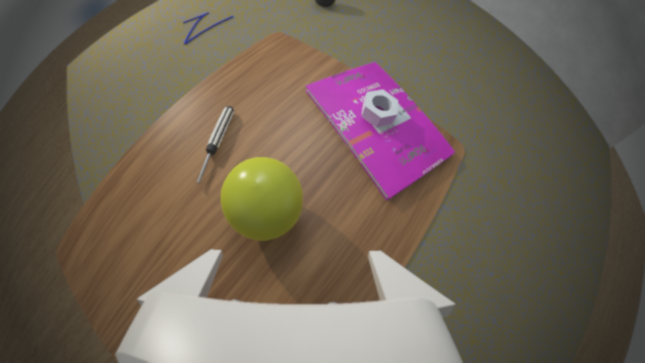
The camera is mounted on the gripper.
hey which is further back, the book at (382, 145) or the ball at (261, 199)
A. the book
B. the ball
A. the book
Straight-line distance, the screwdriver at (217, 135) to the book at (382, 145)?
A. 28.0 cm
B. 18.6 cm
B. 18.6 cm
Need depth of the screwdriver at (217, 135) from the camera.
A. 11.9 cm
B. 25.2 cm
B. 25.2 cm
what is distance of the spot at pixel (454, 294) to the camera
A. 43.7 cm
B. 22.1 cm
B. 22.1 cm
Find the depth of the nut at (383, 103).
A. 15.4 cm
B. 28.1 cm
B. 28.1 cm
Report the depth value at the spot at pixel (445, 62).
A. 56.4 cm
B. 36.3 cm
B. 36.3 cm
